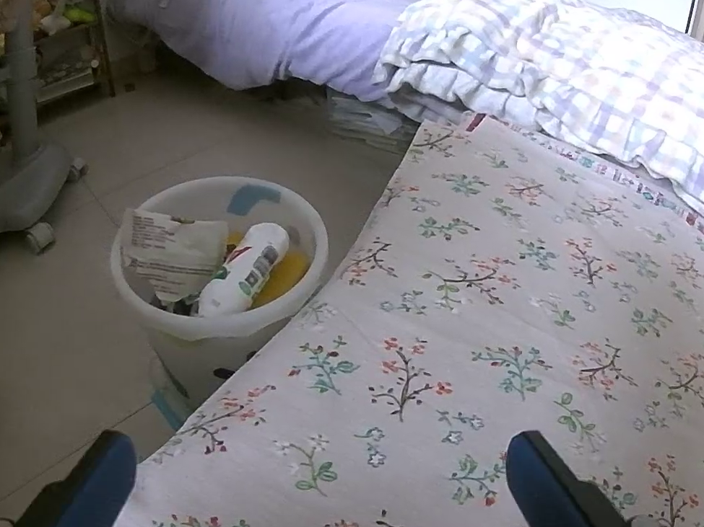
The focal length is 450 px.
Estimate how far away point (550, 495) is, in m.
0.082
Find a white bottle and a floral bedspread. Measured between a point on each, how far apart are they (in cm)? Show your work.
White bottle: at (243, 276), depth ≈ 35.1 cm
Floral bedspread: at (516, 285), depth ≈ 32.7 cm
Offset in the image plane ≈ 21.6 cm
Depth offset = 35.1 - 32.7 = 2.4 cm
Straight-line distance = √(offset in the image plane² + depth offset²) = √(21.6² + 2.4²) = 21.7 cm
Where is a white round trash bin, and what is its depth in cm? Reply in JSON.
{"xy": [199, 350], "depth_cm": 35.2}
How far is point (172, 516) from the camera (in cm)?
20.5
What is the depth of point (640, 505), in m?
0.202
